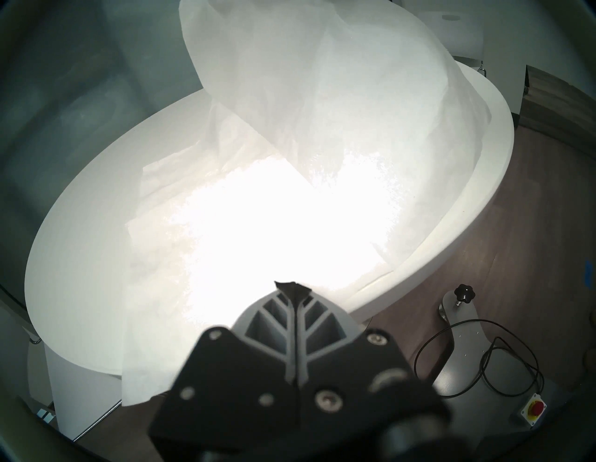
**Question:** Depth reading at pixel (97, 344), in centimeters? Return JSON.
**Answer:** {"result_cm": 13.0}

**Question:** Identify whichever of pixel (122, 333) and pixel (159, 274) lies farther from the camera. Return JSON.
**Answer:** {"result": "pixel (159, 274)"}

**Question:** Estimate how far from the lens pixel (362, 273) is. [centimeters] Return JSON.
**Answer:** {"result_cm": 12.6}

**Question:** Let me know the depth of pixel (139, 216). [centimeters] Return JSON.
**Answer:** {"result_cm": 22.5}

